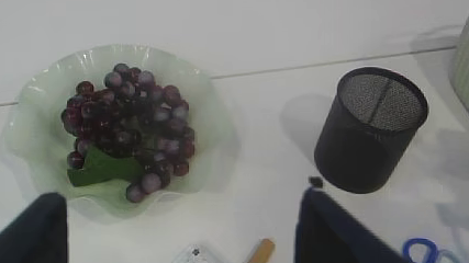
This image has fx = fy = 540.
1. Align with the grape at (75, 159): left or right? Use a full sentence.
From the hand's current position, the grape at (75, 159) is to the left.
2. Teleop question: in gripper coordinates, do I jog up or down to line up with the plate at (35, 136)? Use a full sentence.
In the end effector's frame, the vertical direction toward the plate at (35, 136) is down.
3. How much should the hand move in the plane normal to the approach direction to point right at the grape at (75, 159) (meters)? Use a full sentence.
Aligning the claw with the grape at (75, 159) in the tool frame takes 0.099 m left and 0.183 m down.
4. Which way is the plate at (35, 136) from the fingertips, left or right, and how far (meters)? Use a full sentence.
For the fingers to line up with the plate at (35, 136), the hand should shift 0.143 m left.
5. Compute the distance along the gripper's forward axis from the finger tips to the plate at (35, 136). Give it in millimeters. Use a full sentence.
The approach-axis offset between the TCP and the plate at (35, 136) is 390 mm.
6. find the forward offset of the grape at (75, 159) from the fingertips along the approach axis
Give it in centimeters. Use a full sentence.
Along where the gripper points, the separation between its tips and the grape at (75, 159) is 36.4 cm.
